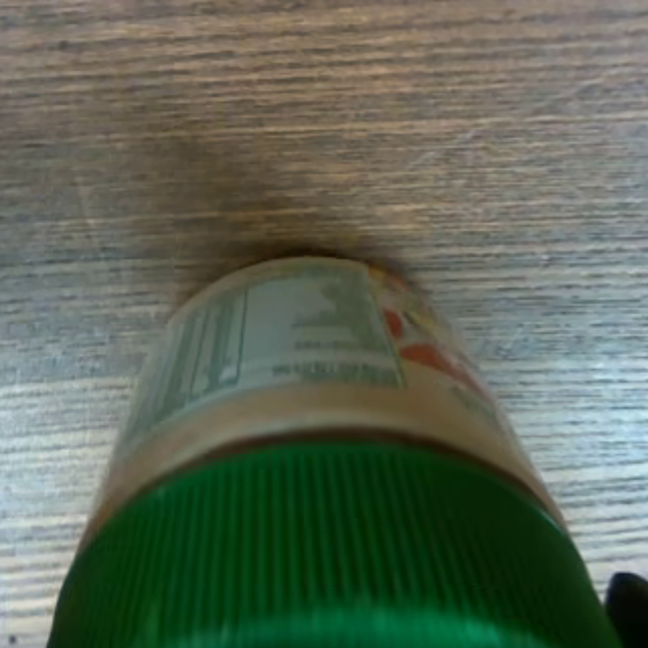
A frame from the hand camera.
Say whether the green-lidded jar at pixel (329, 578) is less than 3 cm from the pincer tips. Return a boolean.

False

